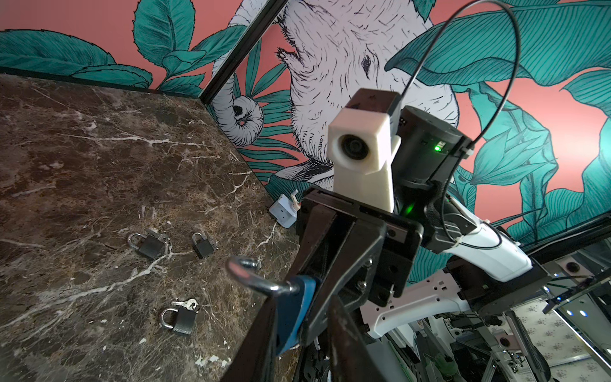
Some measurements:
### Would an arrow drawn from the gripper pointing toward the padlock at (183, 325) aim to the left or right?
A) left B) right
A)

### Turning the photo 90 degrees so its right edge becomes the bottom, would the padlock be above or below the gripper?
A) above B) below
A)

